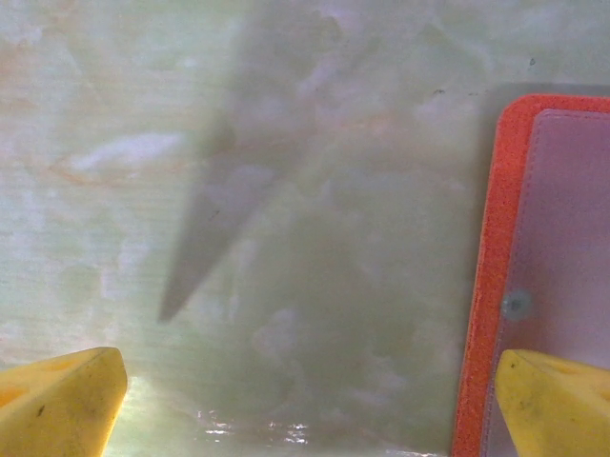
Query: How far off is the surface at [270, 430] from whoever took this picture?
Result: 3.9 in.
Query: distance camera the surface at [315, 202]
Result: 3.8 in.
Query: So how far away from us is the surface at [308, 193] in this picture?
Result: 3.8 in.
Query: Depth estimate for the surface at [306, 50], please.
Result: 3.8 in.
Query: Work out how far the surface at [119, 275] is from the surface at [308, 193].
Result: 2.2 in.
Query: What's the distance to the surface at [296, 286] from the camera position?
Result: 3.9 in.
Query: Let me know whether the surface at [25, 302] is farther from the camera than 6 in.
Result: No.
